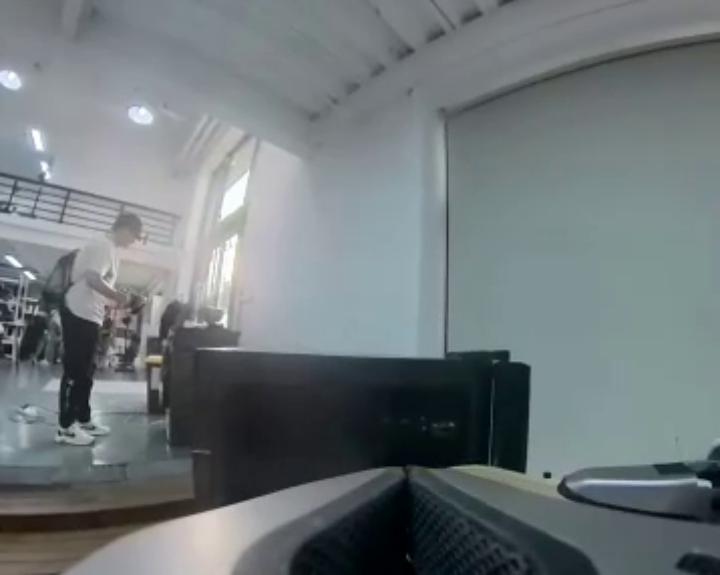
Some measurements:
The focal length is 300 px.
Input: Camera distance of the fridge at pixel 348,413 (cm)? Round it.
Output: 38 cm
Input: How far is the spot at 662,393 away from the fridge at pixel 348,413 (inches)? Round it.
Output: 52 in
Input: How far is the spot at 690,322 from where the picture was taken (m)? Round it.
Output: 0.80 m
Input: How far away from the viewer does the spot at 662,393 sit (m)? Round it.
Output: 0.83 m
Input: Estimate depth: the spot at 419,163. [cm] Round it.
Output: 177 cm
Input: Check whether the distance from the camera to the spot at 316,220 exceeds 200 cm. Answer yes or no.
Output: Yes
